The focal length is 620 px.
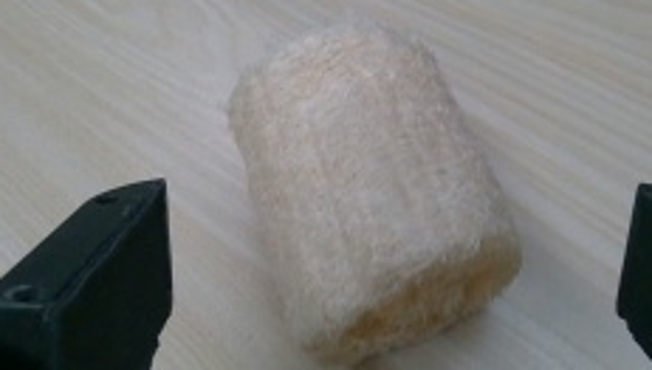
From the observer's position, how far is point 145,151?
21.6cm

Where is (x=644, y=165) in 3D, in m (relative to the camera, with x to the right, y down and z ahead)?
(0.108, -0.007, 0.205)

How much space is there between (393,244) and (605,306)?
0.090 m

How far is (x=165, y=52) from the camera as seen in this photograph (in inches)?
9.46

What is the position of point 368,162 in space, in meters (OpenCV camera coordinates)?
(0.010, -0.005, 0.140)

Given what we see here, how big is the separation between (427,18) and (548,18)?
0.048 metres

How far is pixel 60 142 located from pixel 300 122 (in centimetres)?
11.3

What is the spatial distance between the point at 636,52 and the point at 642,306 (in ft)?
0.564

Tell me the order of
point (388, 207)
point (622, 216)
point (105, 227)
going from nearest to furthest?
1. point (105, 227)
2. point (388, 207)
3. point (622, 216)

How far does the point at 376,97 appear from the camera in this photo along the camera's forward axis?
5.90 inches

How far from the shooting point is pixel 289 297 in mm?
142

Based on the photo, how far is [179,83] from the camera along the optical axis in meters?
0.232

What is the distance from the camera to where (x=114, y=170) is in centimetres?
21.3

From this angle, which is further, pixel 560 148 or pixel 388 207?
pixel 560 148

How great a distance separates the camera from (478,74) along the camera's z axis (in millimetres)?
228

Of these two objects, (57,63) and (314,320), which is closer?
(314,320)

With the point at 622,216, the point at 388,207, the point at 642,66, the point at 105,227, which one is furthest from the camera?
the point at 642,66

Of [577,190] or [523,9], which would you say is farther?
[523,9]

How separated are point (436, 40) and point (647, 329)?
168mm

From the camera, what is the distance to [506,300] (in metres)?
0.183

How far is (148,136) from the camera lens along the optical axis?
21.9 centimetres

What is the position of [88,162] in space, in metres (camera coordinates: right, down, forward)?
(-0.083, -0.008, 0.215)
